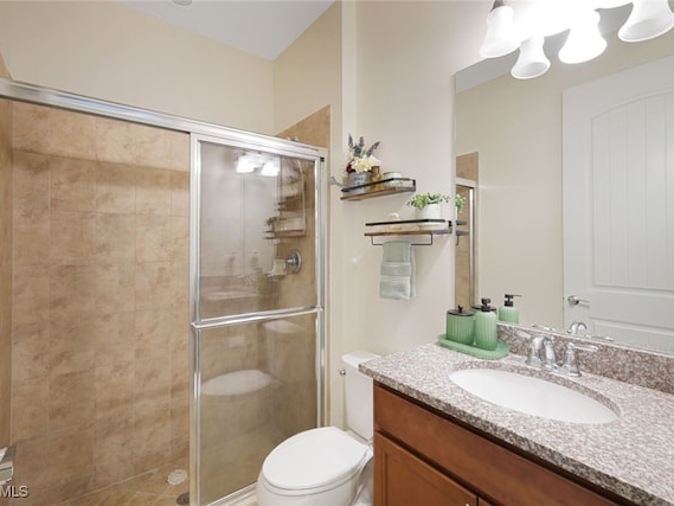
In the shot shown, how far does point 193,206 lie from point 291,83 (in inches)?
54.8

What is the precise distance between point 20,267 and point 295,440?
5.56 feet

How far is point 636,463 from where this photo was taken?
626mm

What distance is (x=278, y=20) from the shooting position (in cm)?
208

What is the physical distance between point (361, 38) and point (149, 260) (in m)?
1.93

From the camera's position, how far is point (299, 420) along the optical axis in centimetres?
191

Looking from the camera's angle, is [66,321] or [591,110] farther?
[66,321]

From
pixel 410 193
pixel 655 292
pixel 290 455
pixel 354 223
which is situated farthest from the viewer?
pixel 354 223

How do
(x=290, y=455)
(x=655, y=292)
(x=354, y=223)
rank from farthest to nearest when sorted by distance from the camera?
(x=354, y=223) → (x=290, y=455) → (x=655, y=292)

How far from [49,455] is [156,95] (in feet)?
7.31

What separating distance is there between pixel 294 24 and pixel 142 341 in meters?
2.34

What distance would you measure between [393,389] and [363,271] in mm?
941

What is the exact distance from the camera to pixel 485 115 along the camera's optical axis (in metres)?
1.34

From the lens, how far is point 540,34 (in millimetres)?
1145

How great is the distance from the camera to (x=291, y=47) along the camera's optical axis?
2.32 metres

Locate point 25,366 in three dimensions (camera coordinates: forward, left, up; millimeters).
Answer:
(1618, 1669, -608)

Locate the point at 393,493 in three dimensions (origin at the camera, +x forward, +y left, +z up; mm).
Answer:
(1021, -181, -776)

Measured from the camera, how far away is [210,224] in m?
1.52

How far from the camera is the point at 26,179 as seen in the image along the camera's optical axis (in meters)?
1.62

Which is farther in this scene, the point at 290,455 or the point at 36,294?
the point at 36,294

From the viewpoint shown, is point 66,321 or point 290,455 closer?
point 290,455

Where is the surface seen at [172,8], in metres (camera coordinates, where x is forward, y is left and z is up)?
(1.93, 1.03, 1.53)

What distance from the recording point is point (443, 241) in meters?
1.49
